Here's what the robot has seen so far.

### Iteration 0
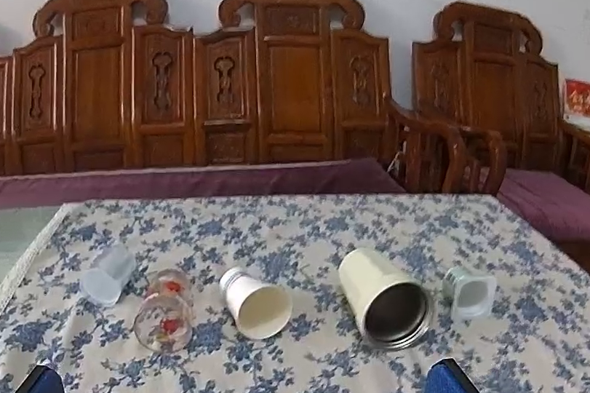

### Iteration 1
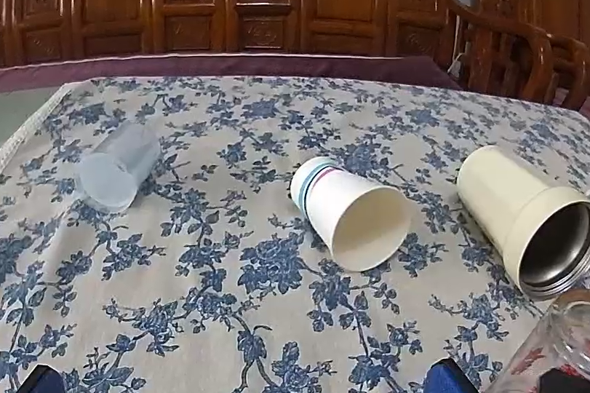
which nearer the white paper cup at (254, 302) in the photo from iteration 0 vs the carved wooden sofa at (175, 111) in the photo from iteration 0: The white paper cup.
